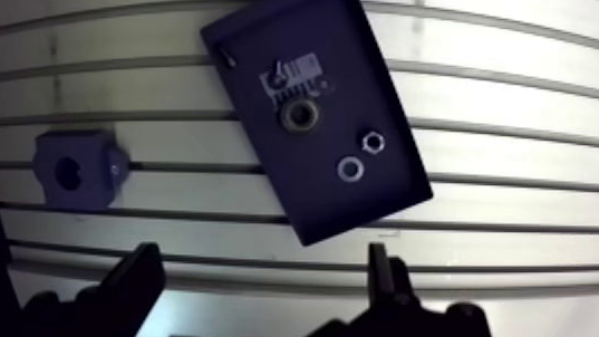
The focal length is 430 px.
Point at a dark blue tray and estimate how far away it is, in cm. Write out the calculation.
Pixel: (292, 48)
Edges: (251, 141), (390, 78)
Span in the image = √((390 - 251)² + (141 - 78)²) = 153 px
Real span ≈ 12.9 cm
Distance from the camera = focal length × real span / span in the image = 430 × 12.9 / 153 = 36.3 cm
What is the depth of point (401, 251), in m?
0.422
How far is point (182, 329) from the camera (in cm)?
44.6
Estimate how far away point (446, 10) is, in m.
0.337
